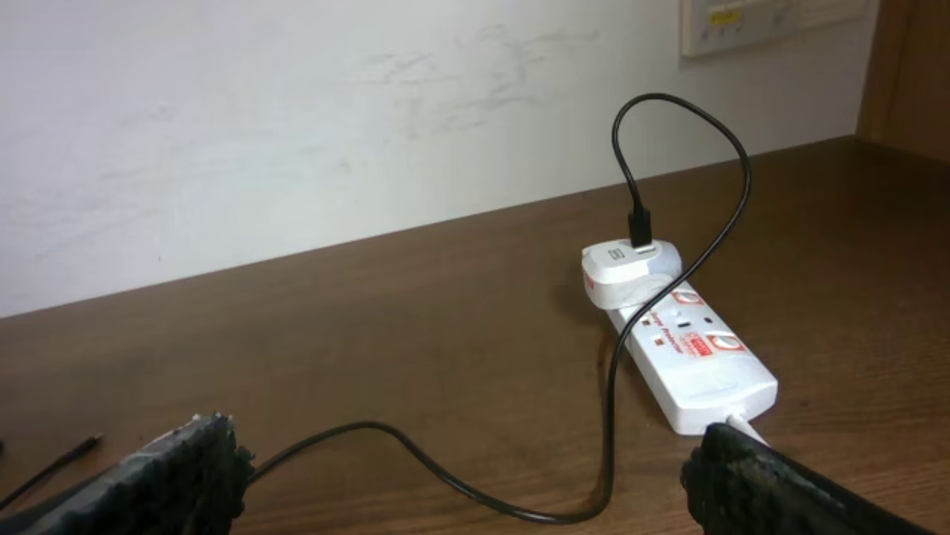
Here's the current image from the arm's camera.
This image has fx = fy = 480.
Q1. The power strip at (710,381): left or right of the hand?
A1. right

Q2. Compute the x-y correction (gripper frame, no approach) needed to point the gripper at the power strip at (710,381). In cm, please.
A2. right by 14.1 cm; down by 10.9 cm

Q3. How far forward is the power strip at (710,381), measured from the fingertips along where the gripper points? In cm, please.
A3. approx. 16.0 cm

